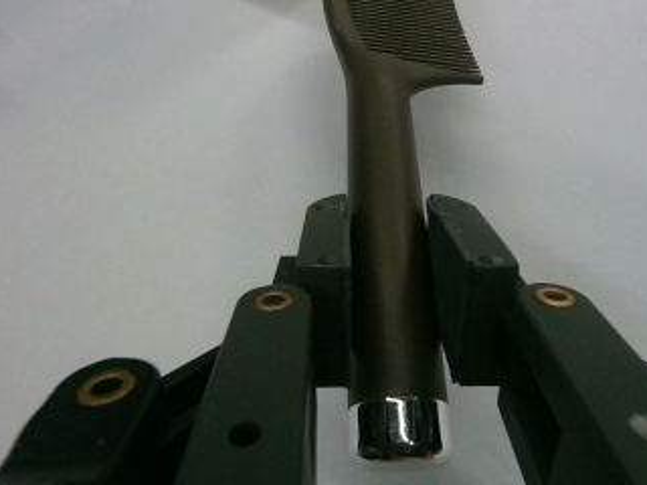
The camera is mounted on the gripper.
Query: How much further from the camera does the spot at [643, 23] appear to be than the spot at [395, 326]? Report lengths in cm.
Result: around 11.0 cm
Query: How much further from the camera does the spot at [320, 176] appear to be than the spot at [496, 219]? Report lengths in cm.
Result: around 2.6 cm
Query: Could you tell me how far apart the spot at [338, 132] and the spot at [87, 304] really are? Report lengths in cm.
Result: around 12.0 cm
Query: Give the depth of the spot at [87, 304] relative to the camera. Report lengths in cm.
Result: around 17.0 cm
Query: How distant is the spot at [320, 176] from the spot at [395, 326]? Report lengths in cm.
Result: around 11.0 cm
